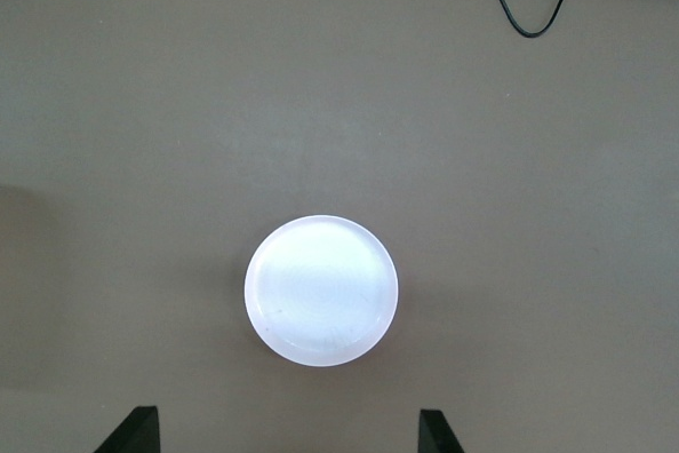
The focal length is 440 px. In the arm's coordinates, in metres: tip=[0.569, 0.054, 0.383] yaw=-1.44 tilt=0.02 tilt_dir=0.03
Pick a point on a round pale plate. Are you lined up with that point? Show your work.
Round pale plate: pixel (321, 286)
Spot straight below the gripper: (310, 278)
Gap right in the picture ≈ 0.013 m
Gap up in the picture ≈ -0.010 m
Picture right, in the arm's axes = (cos(yaw), sin(yaw)) = (cos(-1.44), sin(-1.44)) = (0.130, -0.991)
Picture up, in the arm's axes = (-sin(yaw), cos(yaw)) = (0.991, 0.130)
Move = gap right * picture right + gap up * picture up = 0.013 * (0.130, -0.991) + (-0.010) * (0.991, 0.130) = (-0.008, -0.014) m
Target = tip + move = (0.569, 0.054) + (-0.008, -0.014) = (0.561, 0.040) m
Length of the move = sqrt((-0.008)^2 + (-0.014)^2) = 0.016 m
Lined up (within 0.02 m)? 0.016 < 0.02, so yes
